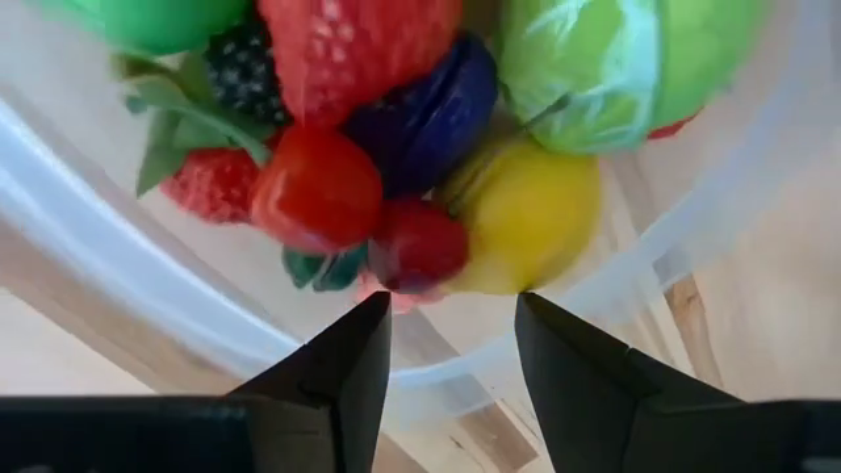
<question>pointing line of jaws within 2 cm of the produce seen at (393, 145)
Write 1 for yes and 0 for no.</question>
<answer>0</answer>
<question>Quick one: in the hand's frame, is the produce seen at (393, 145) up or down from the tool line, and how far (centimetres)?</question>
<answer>4.2 cm up.</answer>
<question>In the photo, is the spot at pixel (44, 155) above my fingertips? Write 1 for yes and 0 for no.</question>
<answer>1.</answer>
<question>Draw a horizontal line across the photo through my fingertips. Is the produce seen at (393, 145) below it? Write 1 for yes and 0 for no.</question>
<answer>0.</answer>
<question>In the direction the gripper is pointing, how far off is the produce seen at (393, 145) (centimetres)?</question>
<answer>0.6 cm.</answer>
